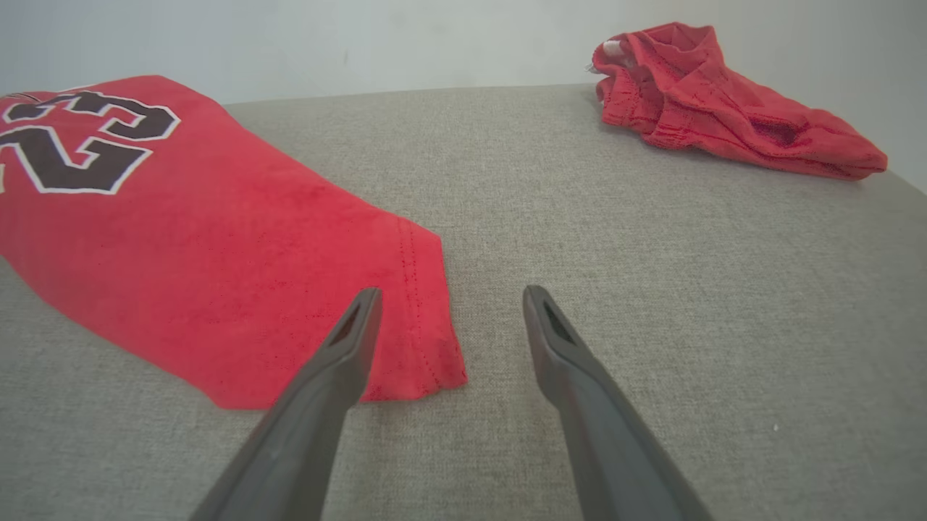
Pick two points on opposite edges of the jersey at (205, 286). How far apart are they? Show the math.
Physical size ~ 12.2 cm
Edges: (158, 366), (284, 154)
Size in the image = sqrt((284 - 158)**2 + (366 - 154)**2) = 247 px
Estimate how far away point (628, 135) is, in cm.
25.1
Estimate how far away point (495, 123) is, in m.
0.273
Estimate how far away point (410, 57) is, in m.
0.477
